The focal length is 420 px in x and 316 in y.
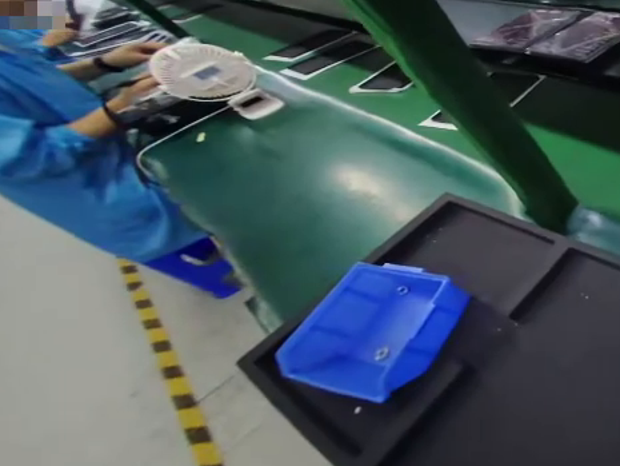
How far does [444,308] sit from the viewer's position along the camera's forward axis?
0.482m

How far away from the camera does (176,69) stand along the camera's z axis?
119.8cm

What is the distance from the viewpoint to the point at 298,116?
111.1 centimetres

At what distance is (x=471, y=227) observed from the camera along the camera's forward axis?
0.565 m

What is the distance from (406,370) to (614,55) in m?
0.729

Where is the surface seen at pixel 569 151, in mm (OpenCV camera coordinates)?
(300, -135, 574)

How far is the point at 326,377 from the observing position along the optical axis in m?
0.540

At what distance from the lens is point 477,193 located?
0.606 meters

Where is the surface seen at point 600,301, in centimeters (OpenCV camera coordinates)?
(23.5, 11.3, 39.7)

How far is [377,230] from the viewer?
0.690 meters

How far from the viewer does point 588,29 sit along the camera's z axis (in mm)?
733

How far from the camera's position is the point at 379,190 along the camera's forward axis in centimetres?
75.5

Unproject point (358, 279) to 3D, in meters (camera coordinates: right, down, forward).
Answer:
(0.039, 0.071, 0.571)
